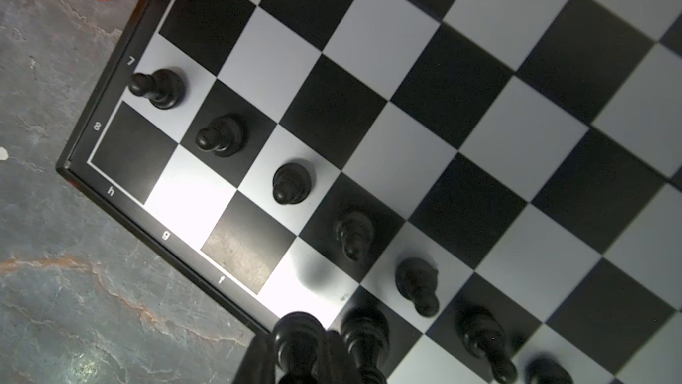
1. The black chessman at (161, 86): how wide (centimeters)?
1.4 centimeters.
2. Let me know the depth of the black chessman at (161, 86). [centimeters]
13.2 centimeters.
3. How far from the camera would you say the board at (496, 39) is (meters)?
0.121 meters.
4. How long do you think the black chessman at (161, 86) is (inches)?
0.8 inches.
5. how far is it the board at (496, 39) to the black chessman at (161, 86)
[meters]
0.127 meters.
